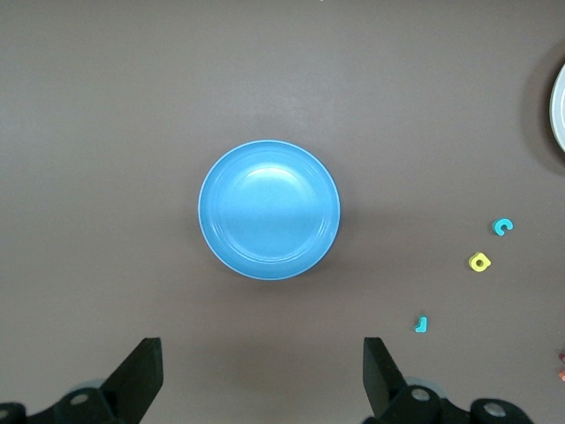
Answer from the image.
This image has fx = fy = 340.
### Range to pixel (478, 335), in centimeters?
about 52.3 cm

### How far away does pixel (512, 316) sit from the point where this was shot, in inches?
about 20.3 in

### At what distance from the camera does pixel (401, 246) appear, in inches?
about 19.8 in

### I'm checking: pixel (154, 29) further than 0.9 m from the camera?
no

